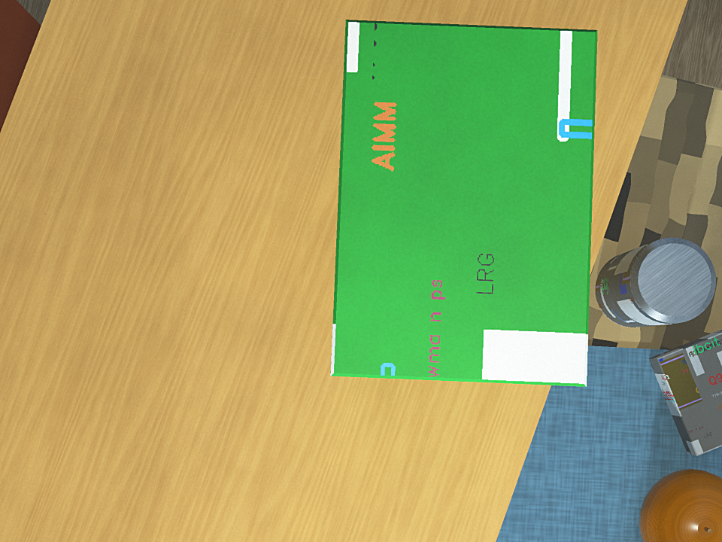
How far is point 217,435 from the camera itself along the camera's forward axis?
1.667 feet

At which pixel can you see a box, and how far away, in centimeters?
[465,203], 34.8 centimeters

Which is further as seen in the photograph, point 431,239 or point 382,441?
point 382,441

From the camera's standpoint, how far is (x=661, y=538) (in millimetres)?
902

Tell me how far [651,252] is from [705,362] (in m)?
0.137

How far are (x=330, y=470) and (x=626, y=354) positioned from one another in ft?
1.638

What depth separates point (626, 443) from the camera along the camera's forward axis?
961 mm

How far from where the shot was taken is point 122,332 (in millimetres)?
510

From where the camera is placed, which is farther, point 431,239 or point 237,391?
point 237,391

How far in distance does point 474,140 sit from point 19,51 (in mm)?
1099

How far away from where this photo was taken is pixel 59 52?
51.7 centimetres

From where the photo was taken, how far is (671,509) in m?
0.899

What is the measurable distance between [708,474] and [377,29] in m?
0.641

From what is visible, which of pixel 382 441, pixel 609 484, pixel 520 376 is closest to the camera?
pixel 520 376

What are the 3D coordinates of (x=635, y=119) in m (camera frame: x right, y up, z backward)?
(0.104, 0.057, -0.516)

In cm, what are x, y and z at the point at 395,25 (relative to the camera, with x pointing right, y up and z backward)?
(0.9, 6.3, -35.1)

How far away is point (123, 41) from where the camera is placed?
0.517m

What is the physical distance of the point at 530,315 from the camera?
1.136ft
